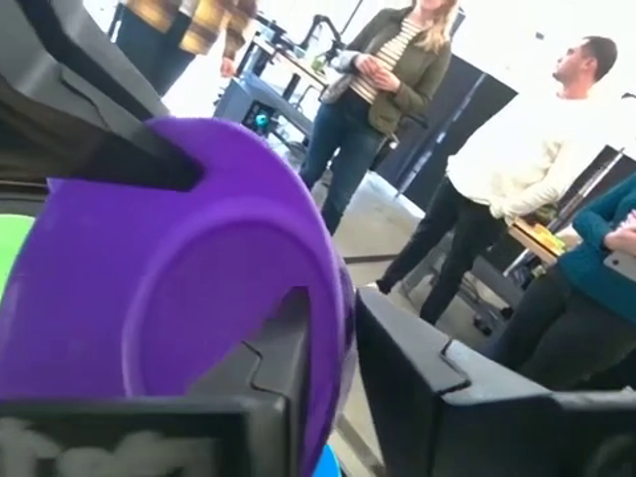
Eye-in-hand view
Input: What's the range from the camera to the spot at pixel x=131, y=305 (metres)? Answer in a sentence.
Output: Relative to the camera, the spot at pixel x=131, y=305 sits at a depth of 0.15 metres.
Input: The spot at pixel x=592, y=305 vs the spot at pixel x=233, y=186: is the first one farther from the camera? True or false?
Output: True
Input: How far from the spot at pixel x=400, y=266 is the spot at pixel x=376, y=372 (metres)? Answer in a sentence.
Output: A straight line from the spot at pixel x=376, y=372 to the spot at pixel x=400, y=266 would be 2.63 metres long.
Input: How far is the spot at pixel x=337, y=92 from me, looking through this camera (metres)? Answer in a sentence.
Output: Seen from the camera, the spot at pixel x=337, y=92 lies at a depth of 2.16 metres.
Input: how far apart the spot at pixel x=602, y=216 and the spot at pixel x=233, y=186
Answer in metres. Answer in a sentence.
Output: The distance separating the spot at pixel x=602, y=216 and the spot at pixel x=233, y=186 is roughly 1.88 metres.
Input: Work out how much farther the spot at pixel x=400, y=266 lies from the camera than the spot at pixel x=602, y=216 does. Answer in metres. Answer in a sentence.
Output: Behind the spot at pixel x=602, y=216, at a greater camera distance, sits the spot at pixel x=400, y=266, by 1.02 metres.
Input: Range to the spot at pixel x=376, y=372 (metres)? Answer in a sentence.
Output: Seen from the camera, the spot at pixel x=376, y=372 lies at a depth of 0.09 metres.
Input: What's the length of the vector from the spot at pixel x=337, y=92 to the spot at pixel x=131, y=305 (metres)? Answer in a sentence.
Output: Measured point to point, the spot at pixel x=337, y=92 and the spot at pixel x=131, y=305 are 2.15 metres apart.
